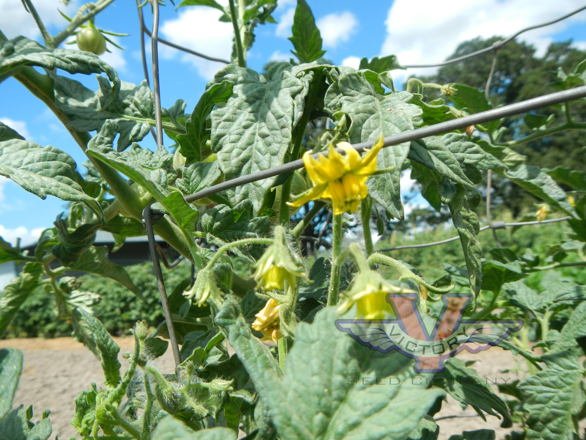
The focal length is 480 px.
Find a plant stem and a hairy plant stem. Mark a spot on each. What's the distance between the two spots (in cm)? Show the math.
Plant stem: pixel (297, 147), depth ≈ 19.4 cm
Hairy plant stem: pixel (108, 172), depth ≈ 20.8 cm
Gap across the image ≈ 8.2 cm
Depth gap = 20.8 − 19.4 = 1.4 cm
Total distance = √(gap across the image² + depth gap²) = √(8.2² + 1.4²) = 8.3 cm
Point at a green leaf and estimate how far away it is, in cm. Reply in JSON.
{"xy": [256, 124], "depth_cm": 17.3}
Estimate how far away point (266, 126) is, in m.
0.171
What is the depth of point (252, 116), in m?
0.175
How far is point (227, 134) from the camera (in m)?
0.171
